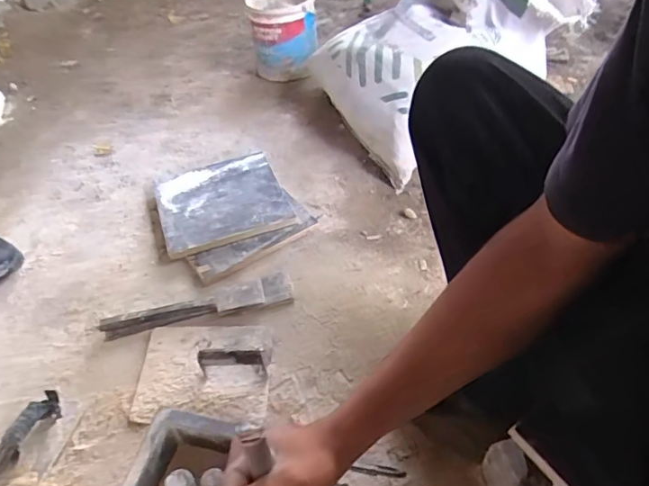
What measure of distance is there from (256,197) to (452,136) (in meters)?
0.554

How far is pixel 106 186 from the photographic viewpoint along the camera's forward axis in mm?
1155

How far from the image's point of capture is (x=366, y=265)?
0.939 m

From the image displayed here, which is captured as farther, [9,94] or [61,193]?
[9,94]

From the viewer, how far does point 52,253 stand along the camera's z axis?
1.007 m

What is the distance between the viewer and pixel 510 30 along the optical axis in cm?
112.8

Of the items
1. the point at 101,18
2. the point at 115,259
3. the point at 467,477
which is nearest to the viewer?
the point at 467,477

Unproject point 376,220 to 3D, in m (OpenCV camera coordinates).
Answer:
(0.102, -0.043, 1.026)

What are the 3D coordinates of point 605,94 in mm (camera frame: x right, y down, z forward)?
(174, -92, 327)

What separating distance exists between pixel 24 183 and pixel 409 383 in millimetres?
1110

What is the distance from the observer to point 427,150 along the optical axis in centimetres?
59.2

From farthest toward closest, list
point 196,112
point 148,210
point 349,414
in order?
point 196,112 > point 148,210 > point 349,414

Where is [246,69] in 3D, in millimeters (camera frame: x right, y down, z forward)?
(-226, -499, 1511)

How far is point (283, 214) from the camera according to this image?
3.334 ft

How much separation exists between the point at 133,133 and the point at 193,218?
16.12 inches

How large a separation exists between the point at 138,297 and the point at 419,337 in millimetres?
625

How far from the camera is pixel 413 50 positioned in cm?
105.0

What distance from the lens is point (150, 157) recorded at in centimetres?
121.7

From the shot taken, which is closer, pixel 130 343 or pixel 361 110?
pixel 130 343

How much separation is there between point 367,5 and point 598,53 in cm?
76.7

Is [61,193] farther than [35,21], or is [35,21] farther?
[35,21]

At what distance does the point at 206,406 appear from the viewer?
0.775 metres

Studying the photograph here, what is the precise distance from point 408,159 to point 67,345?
71.5 centimetres
